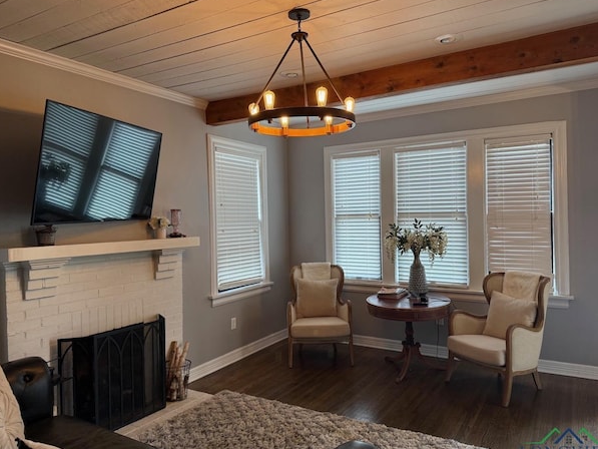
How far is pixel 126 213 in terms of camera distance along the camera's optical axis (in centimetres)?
325

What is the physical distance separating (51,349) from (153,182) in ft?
4.49

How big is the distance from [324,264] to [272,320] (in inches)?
38.3

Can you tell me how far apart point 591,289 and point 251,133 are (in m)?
3.64

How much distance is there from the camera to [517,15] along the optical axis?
247 centimetres

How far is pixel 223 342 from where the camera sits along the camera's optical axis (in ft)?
14.5

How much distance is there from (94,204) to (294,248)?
9.46ft

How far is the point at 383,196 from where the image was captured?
486 cm

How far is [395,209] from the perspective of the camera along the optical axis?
480cm

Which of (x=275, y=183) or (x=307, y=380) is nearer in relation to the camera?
(x=307, y=380)

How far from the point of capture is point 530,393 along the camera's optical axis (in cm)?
356

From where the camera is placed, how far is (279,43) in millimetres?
2797

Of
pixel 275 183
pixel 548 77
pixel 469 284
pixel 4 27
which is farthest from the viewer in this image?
pixel 275 183

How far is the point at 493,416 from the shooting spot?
318 centimetres

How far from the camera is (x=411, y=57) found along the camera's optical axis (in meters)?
3.10

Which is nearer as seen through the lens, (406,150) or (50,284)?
(50,284)

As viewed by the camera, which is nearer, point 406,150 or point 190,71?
point 190,71

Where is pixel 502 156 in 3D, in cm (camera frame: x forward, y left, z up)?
(423, -198, 66)

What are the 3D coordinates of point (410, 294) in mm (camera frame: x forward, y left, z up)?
(4370, -1120, -702)

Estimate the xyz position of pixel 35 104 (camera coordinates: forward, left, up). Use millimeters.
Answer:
(2879, 1752, 796)

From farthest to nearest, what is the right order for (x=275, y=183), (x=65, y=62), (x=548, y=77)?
(x=275, y=183)
(x=548, y=77)
(x=65, y=62)

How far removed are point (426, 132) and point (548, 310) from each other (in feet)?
6.85

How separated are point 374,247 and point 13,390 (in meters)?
3.66
